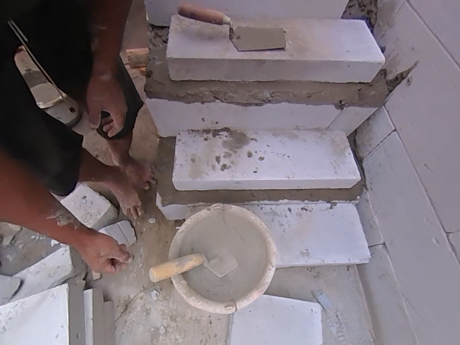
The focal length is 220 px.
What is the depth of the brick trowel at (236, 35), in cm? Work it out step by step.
Edges: (177, 12), (285, 41)
Physical size ≈ 31.1 cm
Size in the image = √((285 − 177)² + (41 − 12)²) = 112 px
Distance = focal length × physical size / size in the image = 220 × 31.1 / 112 = 61.1 cm
